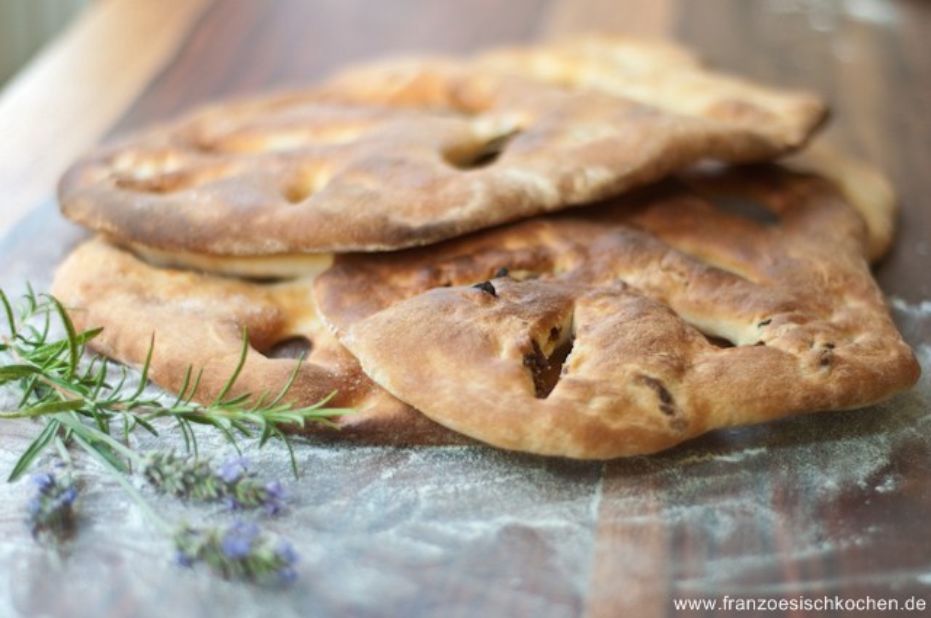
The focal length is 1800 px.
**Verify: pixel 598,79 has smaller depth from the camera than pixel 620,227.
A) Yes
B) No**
B)

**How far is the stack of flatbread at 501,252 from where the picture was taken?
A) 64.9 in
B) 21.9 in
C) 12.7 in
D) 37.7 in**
B)

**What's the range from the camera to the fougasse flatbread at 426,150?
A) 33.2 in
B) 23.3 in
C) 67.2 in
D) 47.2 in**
B)

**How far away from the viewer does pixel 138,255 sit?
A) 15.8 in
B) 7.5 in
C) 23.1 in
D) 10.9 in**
C)

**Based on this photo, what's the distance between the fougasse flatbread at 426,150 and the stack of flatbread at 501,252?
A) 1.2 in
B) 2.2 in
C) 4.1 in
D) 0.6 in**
B)

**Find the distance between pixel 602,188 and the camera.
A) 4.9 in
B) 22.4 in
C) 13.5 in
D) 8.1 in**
B)

